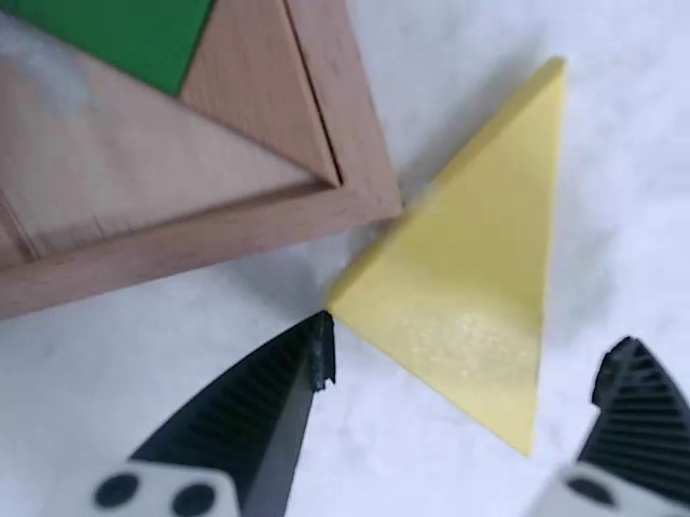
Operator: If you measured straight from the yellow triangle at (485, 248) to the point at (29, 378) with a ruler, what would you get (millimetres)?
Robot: 131 millimetres
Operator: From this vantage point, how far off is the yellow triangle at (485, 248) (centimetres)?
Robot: 11.3 centimetres
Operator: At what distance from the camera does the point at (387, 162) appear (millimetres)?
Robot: 110 millimetres
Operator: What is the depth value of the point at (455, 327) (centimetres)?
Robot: 12.3 centimetres
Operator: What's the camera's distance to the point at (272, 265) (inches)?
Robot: 4.9 inches
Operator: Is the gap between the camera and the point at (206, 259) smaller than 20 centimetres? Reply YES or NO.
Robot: YES
